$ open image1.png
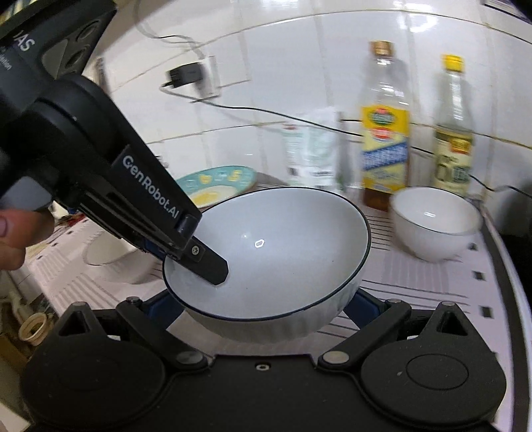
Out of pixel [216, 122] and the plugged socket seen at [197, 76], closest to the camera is the plugged socket seen at [197, 76].
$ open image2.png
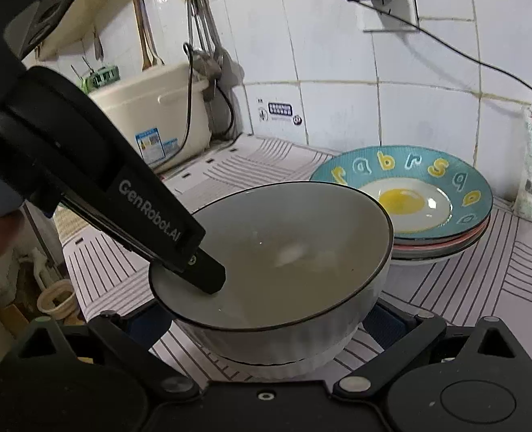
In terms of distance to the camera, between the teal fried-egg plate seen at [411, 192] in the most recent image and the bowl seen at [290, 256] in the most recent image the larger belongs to the teal fried-egg plate.
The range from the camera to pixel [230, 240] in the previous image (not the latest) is 0.16 m.
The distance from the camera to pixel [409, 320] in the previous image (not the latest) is 0.07 m.
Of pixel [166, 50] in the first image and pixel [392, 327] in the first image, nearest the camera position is pixel [392, 327] in the first image.
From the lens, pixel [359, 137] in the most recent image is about 0.45 m away.
